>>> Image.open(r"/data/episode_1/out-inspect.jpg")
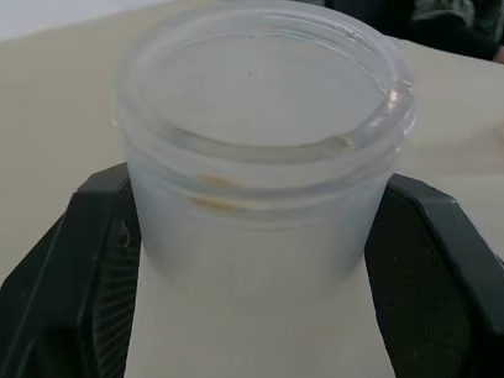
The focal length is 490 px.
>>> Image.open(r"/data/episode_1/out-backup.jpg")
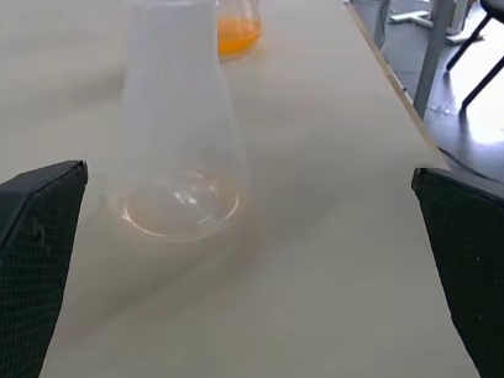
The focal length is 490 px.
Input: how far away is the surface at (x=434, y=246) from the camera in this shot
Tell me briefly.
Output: Estimated at 0.100 meters.
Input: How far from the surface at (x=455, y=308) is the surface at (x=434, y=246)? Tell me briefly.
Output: That's roughly 0.013 meters.
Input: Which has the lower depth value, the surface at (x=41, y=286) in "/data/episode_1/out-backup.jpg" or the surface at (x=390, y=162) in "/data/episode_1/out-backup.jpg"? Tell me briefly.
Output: That's the surface at (x=41, y=286) in "/data/episode_1/out-backup.jpg".
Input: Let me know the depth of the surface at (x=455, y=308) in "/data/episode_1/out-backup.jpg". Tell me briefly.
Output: Roughly 0.091 meters from the viewpoint.
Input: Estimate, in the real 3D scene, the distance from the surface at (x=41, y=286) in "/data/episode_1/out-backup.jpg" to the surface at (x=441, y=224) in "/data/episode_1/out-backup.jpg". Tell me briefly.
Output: My estimate is 0.072 meters.
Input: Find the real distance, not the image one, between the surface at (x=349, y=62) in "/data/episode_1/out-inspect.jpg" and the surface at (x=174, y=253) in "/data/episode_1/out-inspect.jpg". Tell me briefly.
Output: I get 0.045 meters.
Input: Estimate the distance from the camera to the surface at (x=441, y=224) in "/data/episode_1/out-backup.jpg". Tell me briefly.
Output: Estimated at 0.096 meters.
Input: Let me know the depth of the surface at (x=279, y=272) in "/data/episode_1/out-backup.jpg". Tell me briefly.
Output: Around 0.233 meters.
